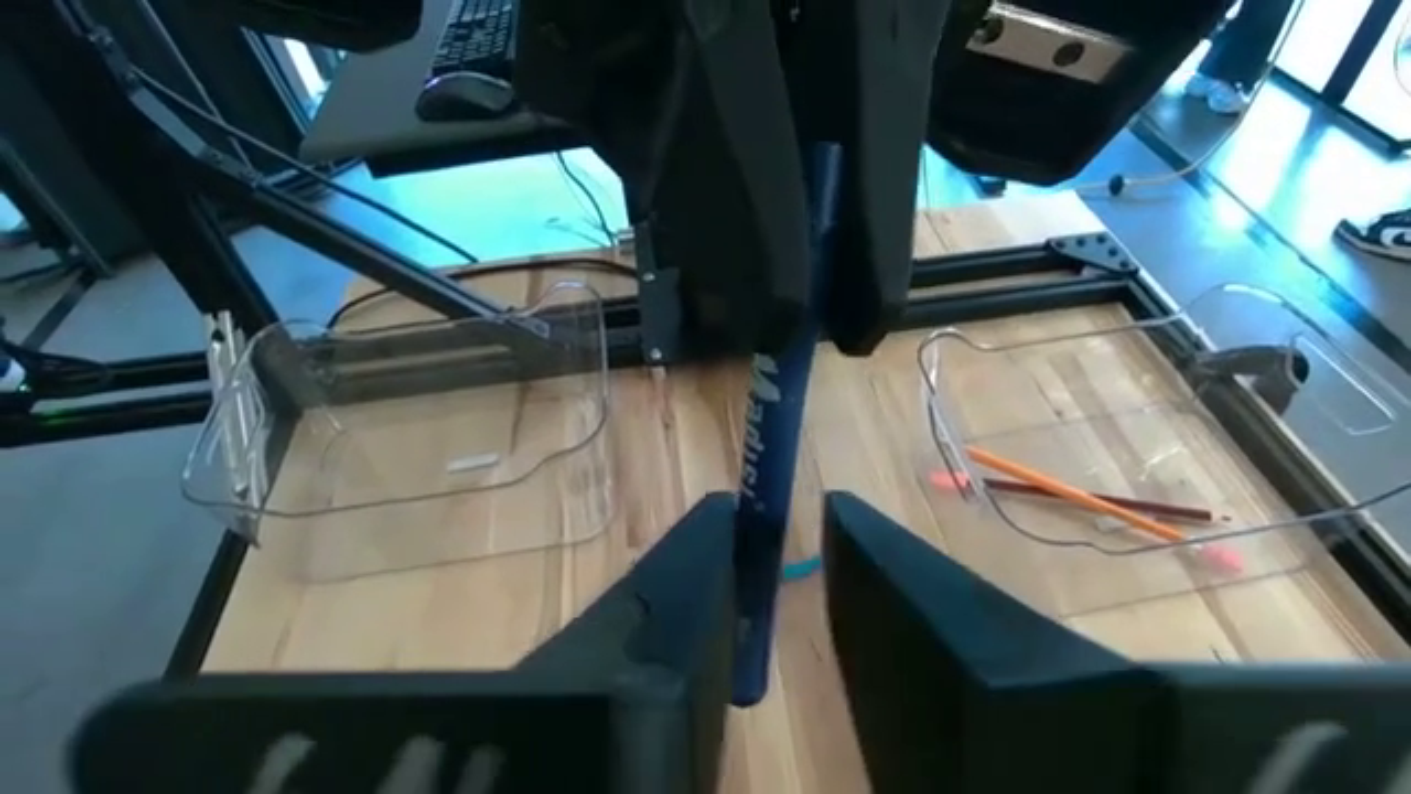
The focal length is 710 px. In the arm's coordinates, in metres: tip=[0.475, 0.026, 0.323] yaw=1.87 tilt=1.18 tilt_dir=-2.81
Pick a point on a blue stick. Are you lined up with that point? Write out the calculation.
Blue stick: pixel (759, 508)
Spot straight below the gripper: (787, 519)
Offset right in the picture ≈ -0.003 m
Offset up in the picture ≈ -0.001 m
Picture right, in the arm's axes = (cos(yaw), sin(yaw)) = (cos(1.87), sin(1.87)) = (-0.295, 0.956)
Picture up, in the arm's axes = (-sin(yaw), cos(yaw)) = (-0.956, -0.295)
Move = offset right × picture right + offset up × picture up = -0.003 × (-0.295, 0.956) + (-0.001) × (-0.956, -0.295) = (0.002, -0.003) m
Target = tip + move = (0.475, 0.026) + (0.002, -0.003) = (0.477, 0.023) m
Distance to move = √(0.002² + (-0.003)²) = 0.004 m
Lined up (within 0.02 m)? 0.004 < 0.02, so yes
